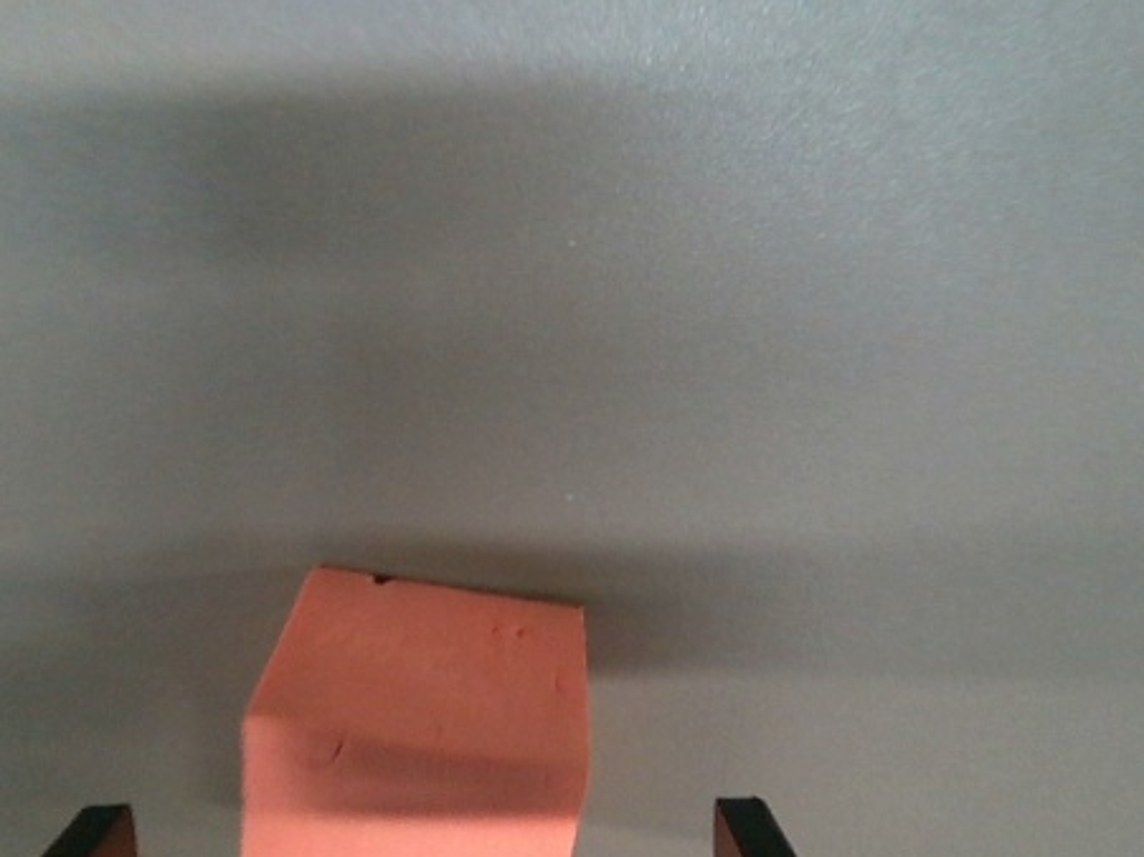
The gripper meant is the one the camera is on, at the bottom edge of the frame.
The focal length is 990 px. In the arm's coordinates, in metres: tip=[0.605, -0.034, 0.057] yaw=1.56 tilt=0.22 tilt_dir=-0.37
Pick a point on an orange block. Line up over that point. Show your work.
Orange block: pixel (417, 822)
Spot straight below the gripper: (436, 788)
Gap right in the image ≈ -0.003 m
Gap up in the image ≈ -0.007 m
Image right, in the arm's axes = (cos(yaw), sin(yaw)) = (cos(1.56), sin(1.56)) = (0.011, 1.000)
Image up, in the arm's axes = (-sin(yaw), cos(yaw)) = (-1.000, 0.011)
Move = gap right × image right + gap up × image up = -0.003 × (0.011, 1.000) + (-0.007) × (-1.000, 0.011) = (0.007, -0.003) m
Goal = tip + move = (0.605, -0.034) + (0.007, -0.003) = (0.612, -0.037) m
Distance to move = √(0.007² + (-0.003)²) = 0.008 m
Lined up to begin with (within 0.02 m)? 0.008 < 0.02, so yes
